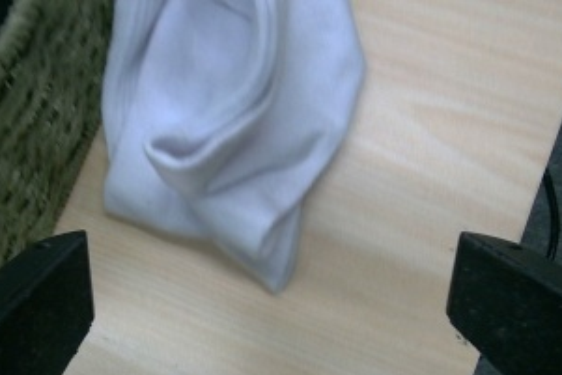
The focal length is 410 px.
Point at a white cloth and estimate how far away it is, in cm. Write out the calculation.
Position in the image: (234, 75)
Opposite edges: (109, 145), (337, 145)
Apparent span = 337 − 109 = 228 px
Real span ≈ 10.2 cm
Distance from the camera = focal length × real span ÷ apparent span = 410 × 10.2 ÷ 228 = 18.3 cm
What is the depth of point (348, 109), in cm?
17.9
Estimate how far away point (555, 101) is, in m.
0.173
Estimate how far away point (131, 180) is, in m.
0.175
